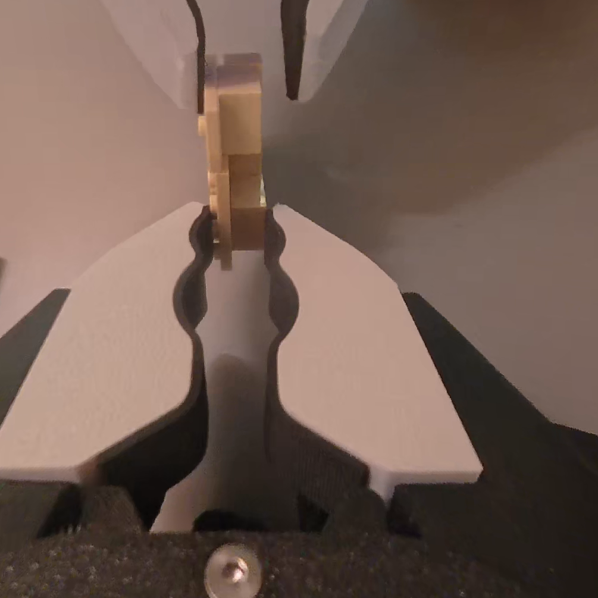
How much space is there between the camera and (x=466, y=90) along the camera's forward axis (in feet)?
0.577

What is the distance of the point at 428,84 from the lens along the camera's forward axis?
0.583ft

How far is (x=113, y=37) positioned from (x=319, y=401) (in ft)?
0.655

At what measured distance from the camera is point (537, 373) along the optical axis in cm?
15.0

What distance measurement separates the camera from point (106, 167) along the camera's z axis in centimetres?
17.8

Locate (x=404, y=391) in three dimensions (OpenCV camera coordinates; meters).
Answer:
(0.016, 0.013, 0.079)

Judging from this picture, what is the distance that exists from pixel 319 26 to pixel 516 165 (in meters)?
0.096

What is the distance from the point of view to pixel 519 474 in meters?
0.070

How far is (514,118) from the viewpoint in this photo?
172 mm

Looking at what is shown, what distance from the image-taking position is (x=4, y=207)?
0.176 meters

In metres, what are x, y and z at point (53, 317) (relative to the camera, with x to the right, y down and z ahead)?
(-0.045, 0.003, 0.083)

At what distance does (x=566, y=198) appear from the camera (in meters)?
0.163

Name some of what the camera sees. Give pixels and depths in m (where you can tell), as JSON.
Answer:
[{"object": "small brick assembly", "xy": [235, 162]}, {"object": "table", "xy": [41, 106], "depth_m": 0.188}]
